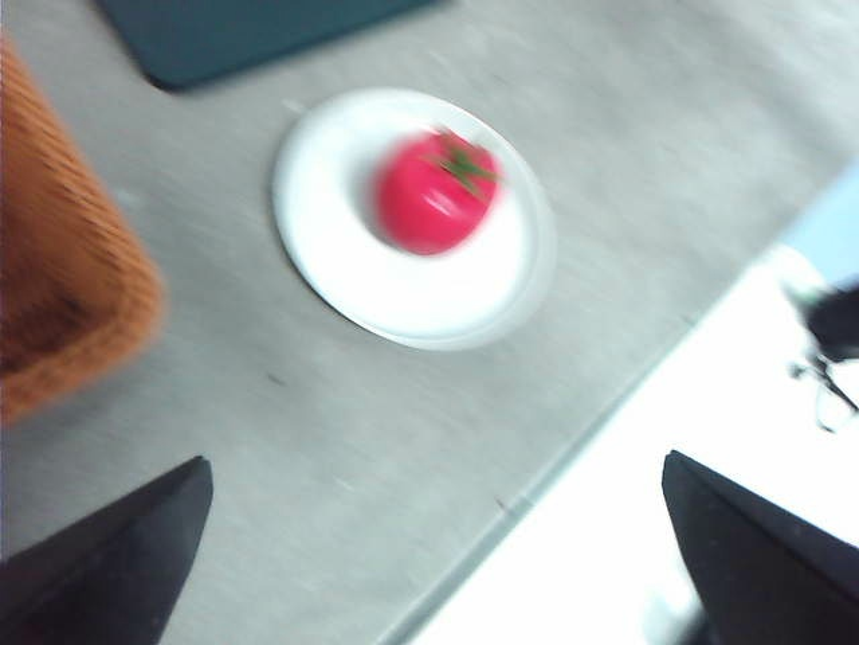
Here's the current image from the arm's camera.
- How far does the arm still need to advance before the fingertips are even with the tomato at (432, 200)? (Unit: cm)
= 26.5
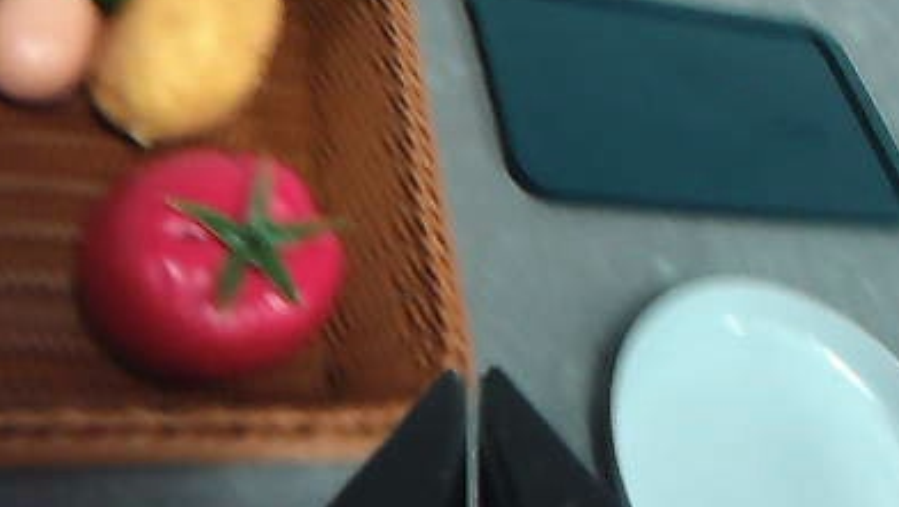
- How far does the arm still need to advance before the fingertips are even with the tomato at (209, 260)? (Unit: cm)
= 18.7
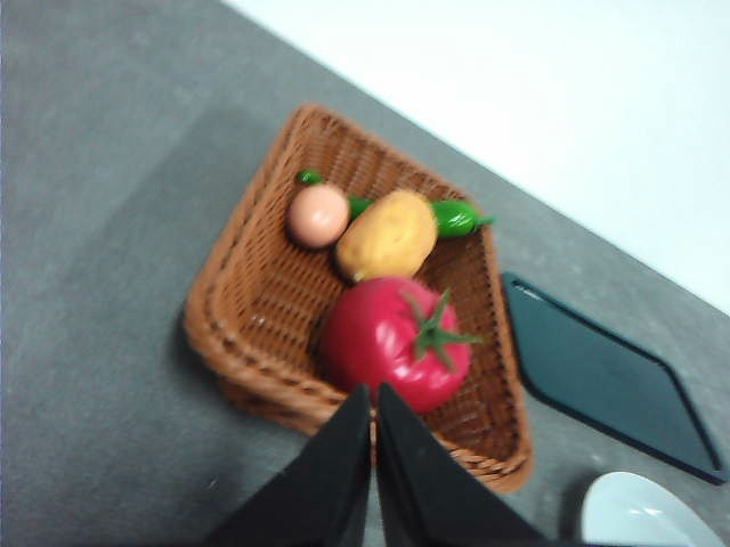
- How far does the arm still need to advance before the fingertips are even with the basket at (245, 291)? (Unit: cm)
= 17.3
